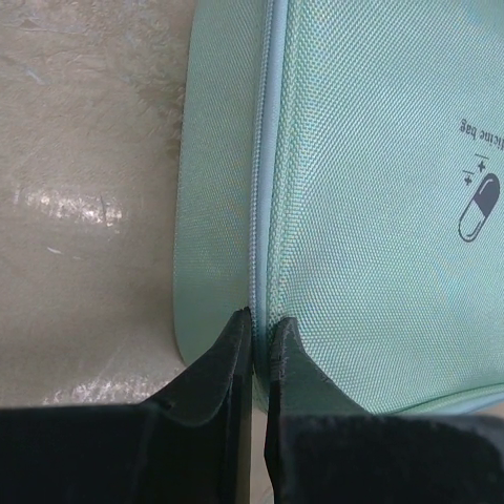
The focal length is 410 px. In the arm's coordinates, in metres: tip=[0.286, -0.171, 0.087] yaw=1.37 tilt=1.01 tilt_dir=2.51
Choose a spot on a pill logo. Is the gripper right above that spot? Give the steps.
Pill logo: pixel (482, 204)
Going straight down, the gripper lands at: (264, 322)
Gap right in the image ~ 0.119 m
Gap up in the image ~ 0.053 m
Image right, in the arm's axes = (cos(yaw), sin(yaw)) = (cos(1.37), sin(1.37)) = (0.199, 0.980)
Image up, in the arm's axes = (-sin(yaw), cos(yaw)) = (-0.980, 0.199)
Move = gap right * image right + gap up * image up = 0.119 * (0.199, 0.980) + 0.053 * (-0.980, 0.199) = (-0.028, 0.127) m
New position = tip + move = (0.286, -0.171) + (-0.028, 0.127) = (0.258, -0.044) m
Distance to move = sqrt((-0.028)**2 + 0.127**2) = 0.130 m
Lined up (within 0.02 m)? 0.130 >= 0.02, so no
